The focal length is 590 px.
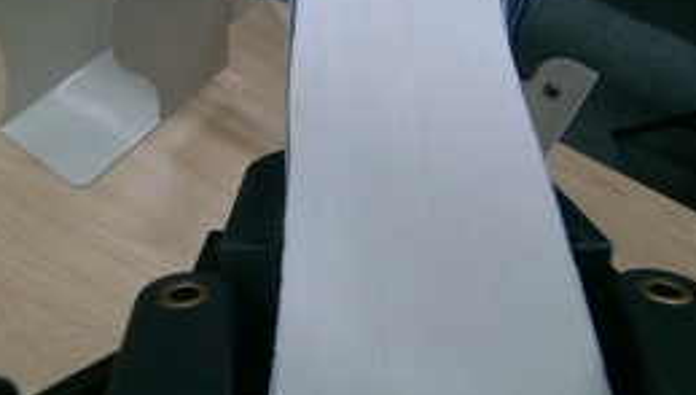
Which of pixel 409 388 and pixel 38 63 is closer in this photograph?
pixel 409 388

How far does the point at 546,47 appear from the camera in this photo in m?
1.45

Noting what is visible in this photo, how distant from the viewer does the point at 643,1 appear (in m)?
1.59

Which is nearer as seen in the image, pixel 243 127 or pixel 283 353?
pixel 283 353

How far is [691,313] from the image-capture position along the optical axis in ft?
0.22

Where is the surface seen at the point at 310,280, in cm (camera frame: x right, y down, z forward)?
(-0.5, 1.0, 7.3)

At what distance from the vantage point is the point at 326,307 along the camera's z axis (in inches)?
2.81

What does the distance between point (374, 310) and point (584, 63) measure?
4.986 feet

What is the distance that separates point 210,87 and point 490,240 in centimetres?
40.8

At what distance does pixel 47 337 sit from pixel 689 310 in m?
0.36

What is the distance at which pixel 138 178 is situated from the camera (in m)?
0.41

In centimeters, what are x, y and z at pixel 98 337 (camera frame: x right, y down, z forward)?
(-14.8, 8.2, 34.8)

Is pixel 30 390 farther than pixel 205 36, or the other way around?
pixel 205 36

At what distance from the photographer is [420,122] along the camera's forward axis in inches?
3.38

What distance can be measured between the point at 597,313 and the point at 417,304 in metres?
0.03

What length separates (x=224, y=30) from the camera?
1.342ft

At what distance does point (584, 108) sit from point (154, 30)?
1.22 metres

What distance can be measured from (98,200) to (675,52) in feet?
5.07

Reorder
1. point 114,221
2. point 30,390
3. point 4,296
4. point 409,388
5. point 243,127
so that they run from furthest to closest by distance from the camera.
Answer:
1. point 243,127
2. point 114,221
3. point 4,296
4. point 30,390
5. point 409,388

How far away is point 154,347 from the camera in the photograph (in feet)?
0.20

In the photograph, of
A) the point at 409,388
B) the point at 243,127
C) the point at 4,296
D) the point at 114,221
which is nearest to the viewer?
the point at 409,388

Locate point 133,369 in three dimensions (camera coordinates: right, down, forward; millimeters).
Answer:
(-22, 17, 59)

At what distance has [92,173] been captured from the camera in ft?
1.31
